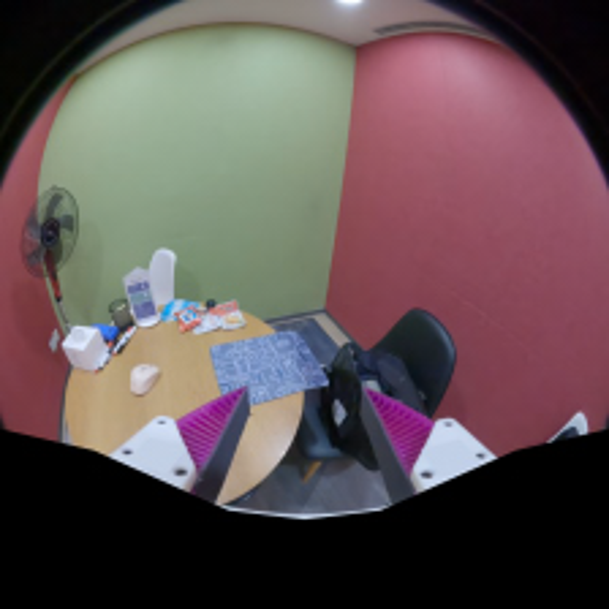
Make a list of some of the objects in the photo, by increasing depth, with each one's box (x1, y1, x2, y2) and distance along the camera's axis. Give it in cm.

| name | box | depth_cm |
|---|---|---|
| white computer mouse | [130, 364, 160, 394] | 50.5 |
| blue patterned placemat | [209, 332, 329, 405] | 66.4 |
| black backpack | [321, 343, 424, 470] | 70.5 |
| snack packet | [174, 304, 201, 332] | 76.8 |
| snack packet | [193, 315, 223, 334] | 79.7 |
| black chair | [294, 310, 457, 481] | 79.9 |
| snack packet | [160, 299, 201, 321] | 81.9 |
| snack packet | [223, 310, 245, 329] | 83.6 |
| snack packet | [209, 299, 239, 318] | 86.8 |

